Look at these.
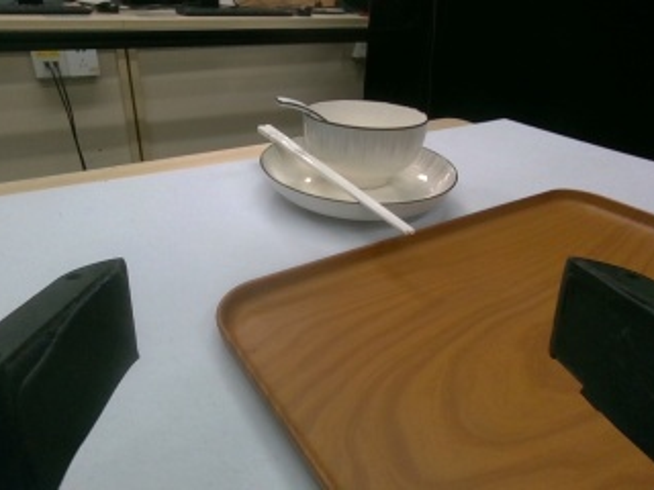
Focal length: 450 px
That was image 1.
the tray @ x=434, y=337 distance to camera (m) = 0.253
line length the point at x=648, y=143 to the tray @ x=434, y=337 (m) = 0.868
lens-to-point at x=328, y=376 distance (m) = 0.222
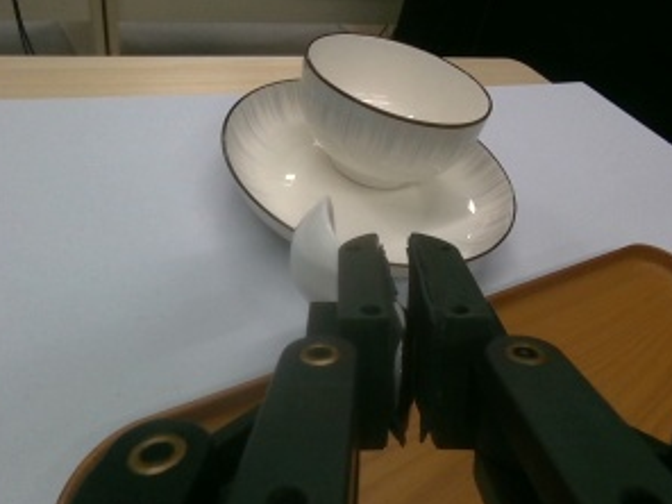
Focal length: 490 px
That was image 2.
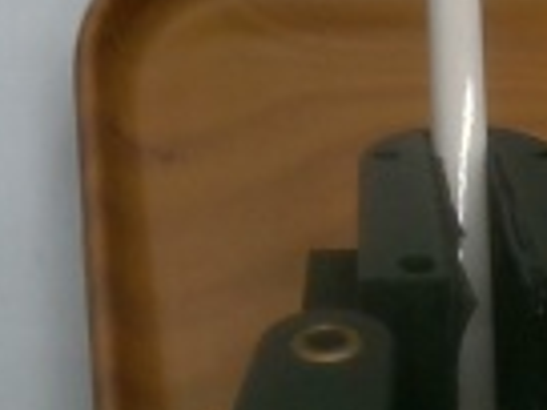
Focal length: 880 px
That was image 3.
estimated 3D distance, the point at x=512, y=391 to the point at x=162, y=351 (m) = 0.067
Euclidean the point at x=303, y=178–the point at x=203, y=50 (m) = 0.031
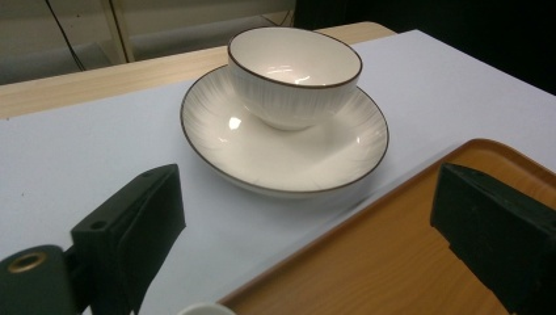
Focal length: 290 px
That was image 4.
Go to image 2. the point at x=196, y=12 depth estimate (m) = 1.416
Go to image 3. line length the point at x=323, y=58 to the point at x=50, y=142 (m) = 0.051
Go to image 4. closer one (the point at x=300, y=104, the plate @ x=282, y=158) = point at x=300, y=104
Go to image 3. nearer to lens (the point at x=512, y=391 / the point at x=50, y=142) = point at x=512, y=391
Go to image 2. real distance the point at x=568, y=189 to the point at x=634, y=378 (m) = 0.178
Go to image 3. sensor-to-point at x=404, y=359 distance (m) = 0.075
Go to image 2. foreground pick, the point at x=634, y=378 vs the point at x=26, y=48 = point at x=634, y=378
